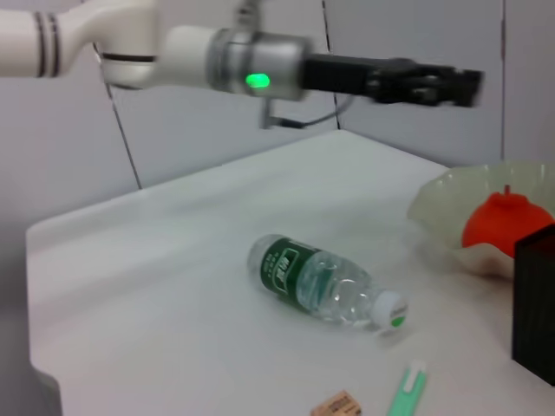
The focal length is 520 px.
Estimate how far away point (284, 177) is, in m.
0.87
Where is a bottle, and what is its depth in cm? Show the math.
Pixel: (325, 287)
Endpoints: (314, 316), (339, 256)
Apparent size = √((339 - 314)² + (316 - 256)²) = 65 px
Actual size ≈ 6.3 cm
Depth = focal length × actual size / apparent size = 520 × 6.3 / 65 = 50.4 cm
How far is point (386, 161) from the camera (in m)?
0.86
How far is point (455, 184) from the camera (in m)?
0.62
